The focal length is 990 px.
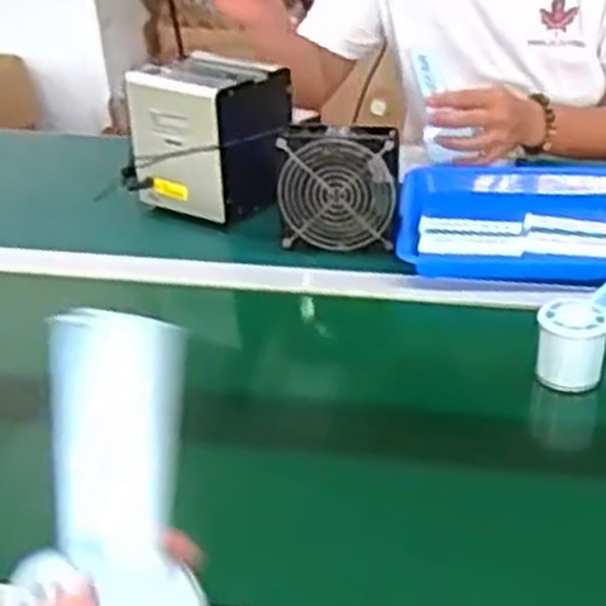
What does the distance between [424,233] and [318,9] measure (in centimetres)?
52.8

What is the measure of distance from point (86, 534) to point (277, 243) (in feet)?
2.207

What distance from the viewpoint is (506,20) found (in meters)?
1.312

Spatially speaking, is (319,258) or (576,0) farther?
(576,0)

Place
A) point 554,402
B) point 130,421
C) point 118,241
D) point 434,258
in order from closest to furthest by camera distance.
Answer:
1. point 130,421
2. point 554,402
3. point 434,258
4. point 118,241

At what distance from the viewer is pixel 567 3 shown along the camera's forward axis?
127.4 centimetres

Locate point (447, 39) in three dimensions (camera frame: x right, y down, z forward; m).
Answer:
(0.196, -0.354, 1.359)

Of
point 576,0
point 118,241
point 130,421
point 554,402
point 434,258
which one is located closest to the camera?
point 130,421

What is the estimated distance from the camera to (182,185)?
1.080 meters

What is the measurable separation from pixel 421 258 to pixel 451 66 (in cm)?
50.6

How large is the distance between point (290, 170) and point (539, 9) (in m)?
0.503

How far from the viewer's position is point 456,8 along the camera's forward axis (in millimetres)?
1335

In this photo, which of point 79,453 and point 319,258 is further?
point 319,258

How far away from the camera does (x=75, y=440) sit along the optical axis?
1.302ft

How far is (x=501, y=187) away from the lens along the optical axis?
1.174 metres

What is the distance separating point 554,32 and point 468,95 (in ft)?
0.747

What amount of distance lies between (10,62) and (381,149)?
2104 millimetres

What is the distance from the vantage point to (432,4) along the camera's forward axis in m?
1.345

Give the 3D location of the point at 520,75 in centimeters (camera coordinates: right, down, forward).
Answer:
(29.1, -30.3, 133.3)

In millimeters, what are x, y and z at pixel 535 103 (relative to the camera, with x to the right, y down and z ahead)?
(278, -238, 1186)

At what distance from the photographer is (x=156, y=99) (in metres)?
1.067

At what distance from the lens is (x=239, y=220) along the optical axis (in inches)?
42.62

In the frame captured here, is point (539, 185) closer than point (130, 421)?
No
